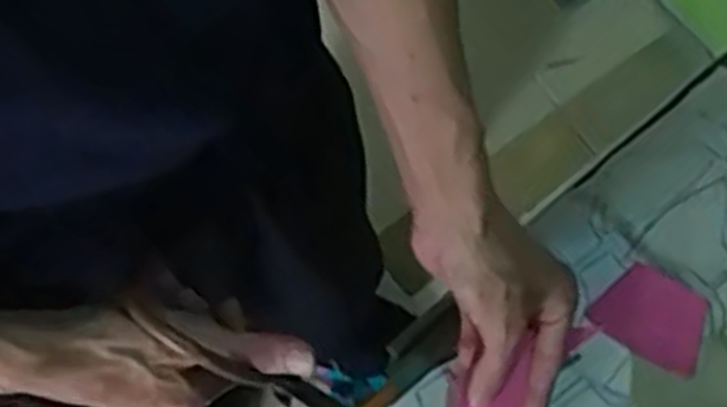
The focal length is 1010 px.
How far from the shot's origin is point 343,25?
1.642ft

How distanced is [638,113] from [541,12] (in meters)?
0.21

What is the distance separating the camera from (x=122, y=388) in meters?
0.53

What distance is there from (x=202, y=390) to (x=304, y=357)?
64 mm

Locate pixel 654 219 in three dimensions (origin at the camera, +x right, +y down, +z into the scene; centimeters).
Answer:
(20.2, 1.1, 68.3)

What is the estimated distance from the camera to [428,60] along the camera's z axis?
0.51 metres

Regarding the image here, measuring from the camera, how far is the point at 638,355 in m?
0.66

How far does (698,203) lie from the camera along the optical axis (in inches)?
27.00

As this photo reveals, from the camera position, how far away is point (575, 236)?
27.08 inches

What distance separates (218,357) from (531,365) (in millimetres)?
190

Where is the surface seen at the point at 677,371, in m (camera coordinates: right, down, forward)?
(0.209, 0.111, 0.654)

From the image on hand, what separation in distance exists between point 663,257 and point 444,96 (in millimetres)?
245

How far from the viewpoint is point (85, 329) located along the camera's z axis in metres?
0.51

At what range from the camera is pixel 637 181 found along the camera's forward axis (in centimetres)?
70.0

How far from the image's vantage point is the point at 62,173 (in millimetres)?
430

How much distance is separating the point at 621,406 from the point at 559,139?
87.0 cm

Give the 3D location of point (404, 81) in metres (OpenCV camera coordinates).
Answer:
(0.021, -0.062, 0.509)
